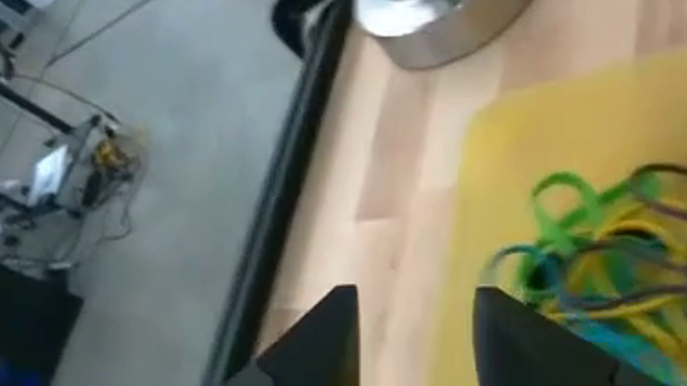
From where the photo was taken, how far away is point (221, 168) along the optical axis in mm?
2267

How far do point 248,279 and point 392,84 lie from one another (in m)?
0.158

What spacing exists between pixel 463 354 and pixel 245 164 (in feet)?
6.435

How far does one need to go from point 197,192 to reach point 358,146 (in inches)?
78.56

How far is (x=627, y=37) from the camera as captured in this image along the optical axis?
0.945 feet

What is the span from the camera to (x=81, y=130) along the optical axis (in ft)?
10.320

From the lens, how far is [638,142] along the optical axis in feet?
0.739

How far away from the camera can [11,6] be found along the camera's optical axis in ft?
16.904

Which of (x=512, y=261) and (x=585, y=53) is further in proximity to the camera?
(x=585, y=53)

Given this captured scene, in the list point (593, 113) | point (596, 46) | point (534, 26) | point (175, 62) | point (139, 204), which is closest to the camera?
point (593, 113)

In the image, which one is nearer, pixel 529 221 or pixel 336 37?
pixel 529 221

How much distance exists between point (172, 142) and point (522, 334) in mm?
2704

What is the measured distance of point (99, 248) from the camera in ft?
8.636

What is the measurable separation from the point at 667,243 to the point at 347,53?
299 millimetres

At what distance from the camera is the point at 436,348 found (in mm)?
271

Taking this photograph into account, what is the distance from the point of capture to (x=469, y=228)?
0.789 ft

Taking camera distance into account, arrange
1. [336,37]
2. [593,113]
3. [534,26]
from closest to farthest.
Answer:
1. [593,113]
2. [534,26]
3. [336,37]

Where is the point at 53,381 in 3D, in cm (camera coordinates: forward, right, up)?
(230.4, -112.7, -73.5)

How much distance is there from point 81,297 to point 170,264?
61.5cm

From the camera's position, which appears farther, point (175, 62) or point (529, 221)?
point (175, 62)

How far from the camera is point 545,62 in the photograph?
0.316 m

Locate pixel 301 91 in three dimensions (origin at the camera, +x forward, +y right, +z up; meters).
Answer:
(0.434, -0.030, 0.073)

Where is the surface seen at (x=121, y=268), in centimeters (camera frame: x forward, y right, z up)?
(241.1, -89.9, -30.7)
